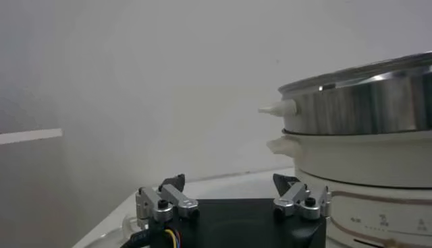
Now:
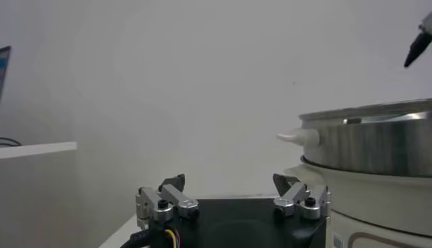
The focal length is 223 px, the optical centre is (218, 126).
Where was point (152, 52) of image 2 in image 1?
[132, 37]
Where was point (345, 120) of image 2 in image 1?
[320, 87]
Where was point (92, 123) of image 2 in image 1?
[77, 114]
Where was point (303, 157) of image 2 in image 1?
[284, 129]
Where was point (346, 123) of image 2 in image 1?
[322, 90]
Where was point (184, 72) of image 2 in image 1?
[167, 56]
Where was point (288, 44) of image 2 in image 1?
[270, 22]
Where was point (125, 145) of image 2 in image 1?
[113, 133]
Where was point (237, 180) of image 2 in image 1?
[227, 161]
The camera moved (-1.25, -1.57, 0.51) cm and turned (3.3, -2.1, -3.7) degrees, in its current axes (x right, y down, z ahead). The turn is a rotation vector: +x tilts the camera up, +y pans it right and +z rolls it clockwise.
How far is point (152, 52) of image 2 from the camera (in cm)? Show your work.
Match in image 1: (132, 37)
Lens distortion: small
With the camera's turn undone = (132, 37) rotated by (-3.3, 2.1, 3.7) degrees = (148, 48)
Shift in x = 148 − 152 = -4 px, too small to triangulate
Estimated depth ≈ 66.6 cm
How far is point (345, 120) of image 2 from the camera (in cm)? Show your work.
Match in image 1: (320, 87)
Lens distortion: small
With the camera's turn undone = (320, 87) rotated by (-3.3, 2.1, 3.7) degrees = (331, 107)
Shift in x = 331 − 345 = -14 px
Pixels from centre = 331 − 218 = 113 px
Depth = (focal length × move right − pixels from centre × move ahead) ÷ shift = (223 × (-1.25) − 113 × 0.51) ÷ (-14) = (-278.75 − 57.63) ÷ (-14) = -336.38 ÷ (-14) = 24.0 cm
